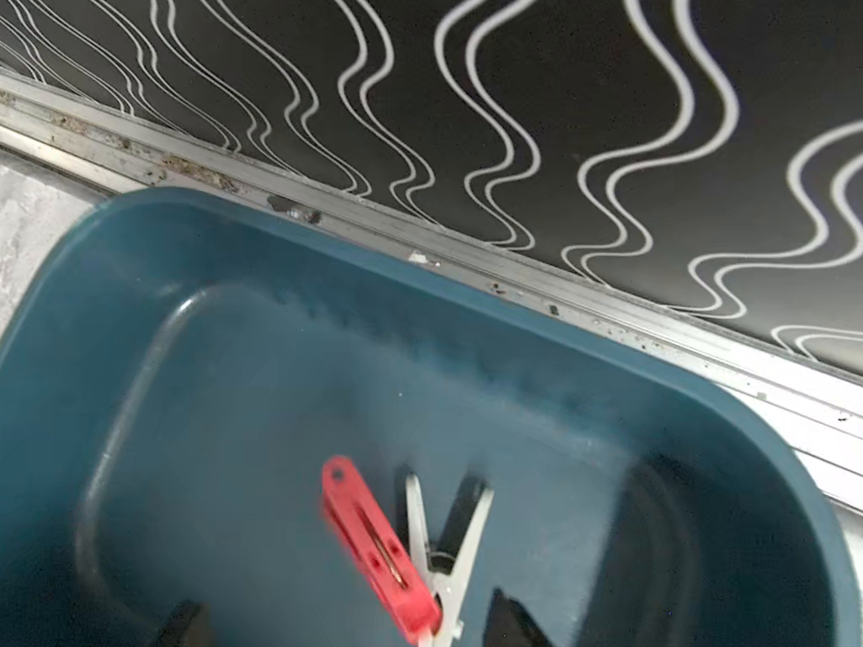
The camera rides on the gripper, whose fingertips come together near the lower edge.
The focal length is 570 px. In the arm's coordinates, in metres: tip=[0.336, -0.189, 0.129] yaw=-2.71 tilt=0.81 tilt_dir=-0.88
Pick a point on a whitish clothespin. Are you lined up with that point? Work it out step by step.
Whitish clothespin: at (464, 564)
Going straight down, the gripper lands at: (436, 575)
Offset right in the image ≈ 0.009 m
Offset up in the image ≈ 0.003 m
Image right, in the arm's axes = (cos(yaw), sin(yaw)) = (cos(-2.71), sin(-2.71)) = (-0.908, -0.418)
Image up, in the arm's axes = (-sin(yaw), cos(yaw)) = (0.418, -0.908)
Move = offset right × image right + offset up × image up = 0.009 × (-0.908, -0.418) + 0.003 × (0.418, -0.908) = (-0.007, -0.006) m
Goal = tip + move = (0.336, -0.189) + (-0.007, -0.006) = (0.329, -0.195) m
Length of the move = √((-0.007)² + (-0.006)²) = 0.009 m
Lined up (within 0.02 m)? 0.009 < 0.02, so yes
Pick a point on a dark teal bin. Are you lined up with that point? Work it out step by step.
Dark teal bin: at (58, 310)
Going straight down, the gripper lands at: (436, 575)
Offset right in the image ≈ -0.129 m
Offset up in the image ≈ 0.083 m
Image right, in the arm's axes = (cos(yaw), sin(yaw)) = (cos(-2.71), sin(-2.71)) = (-0.908, -0.418)
Image up, in the arm's axes = (-sin(yaw), cos(yaw)) = (0.418, -0.908)
Move = offset right × image right + offset up × image up = -0.129 × (-0.908, -0.418) + 0.083 × (0.418, -0.908) = (0.152, -0.021) m
Goal = tip + move = (0.336, -0.189) + (0.152, -0.021) = (0.488, -0.210) m
Length of the move = √(0.152² + (-0.021)²) = 0.153 m
Lined up (within 0.02 m)? 0.153 ≥ 0.02, so no
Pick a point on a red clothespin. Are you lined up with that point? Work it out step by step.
Red clothespin: at (378, 551)
Going straight down, the gripper lands at: (436, 575)
Offset right in the image ≈ -0.019 m
Offset up in the image ≈ 0.007 m
Image right, in the arm's axes = (cos(yaw), sin(yaw)) = (cos(-2.71), sin(-2.71)) = (-0.908, -0.418)
Image up, in the arm's axes = (-sin(yaw), cos(yaw)) = (0.418, -0.908)
Move = offset right × image right + offset up × image up = -0.019 × (-0.908, -0.418) + 0.007 × (0.418, -0.908) = (0.020, 0.002) m
Goal = tip + move = (0.336, -0.189) + (0.020, 0.002) = (0.356, -0.187) m
Length of the move = √(0.020² + 0.002²) = 0.02010 m
Lined up (within 0.02 m)? 0.02010 ≥ 0.02, so no
